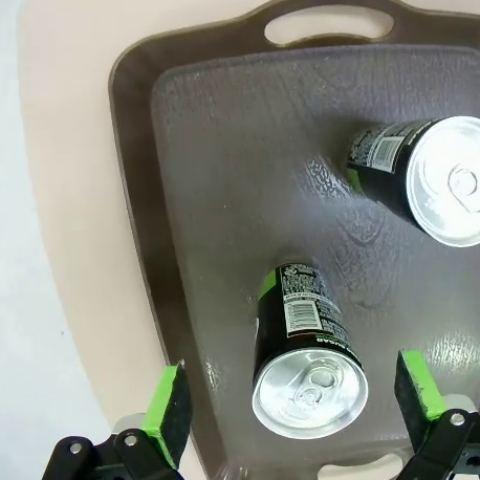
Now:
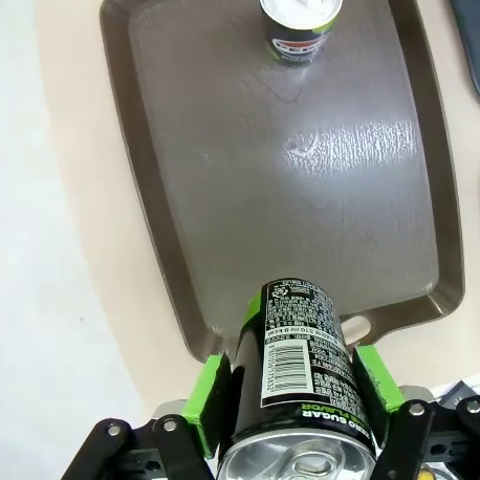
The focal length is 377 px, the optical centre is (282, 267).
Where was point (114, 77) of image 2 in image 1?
[131, 187]
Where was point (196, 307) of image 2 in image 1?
[223, 443]
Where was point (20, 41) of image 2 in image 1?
out of view
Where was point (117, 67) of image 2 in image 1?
[135, 171]
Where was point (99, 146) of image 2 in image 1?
[107, 264]
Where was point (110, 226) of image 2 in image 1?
[123, 357]
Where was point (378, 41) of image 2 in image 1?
hidden
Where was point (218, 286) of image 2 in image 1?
[250, 426]
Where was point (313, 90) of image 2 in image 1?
[394, 229]
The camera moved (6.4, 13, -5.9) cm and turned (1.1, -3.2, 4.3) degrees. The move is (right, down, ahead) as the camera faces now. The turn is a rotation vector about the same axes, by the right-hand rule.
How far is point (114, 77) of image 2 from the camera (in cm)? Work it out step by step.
Match in image 1: (131, 187)
Lens distortion: too large to triangulate
Depth by eye ~ 28.6 cm
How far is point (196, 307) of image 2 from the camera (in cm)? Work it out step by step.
Match in image 1: (223, 443)
Lens distortion: too large to triangulate
Depth by eye ~ 37.9 cm
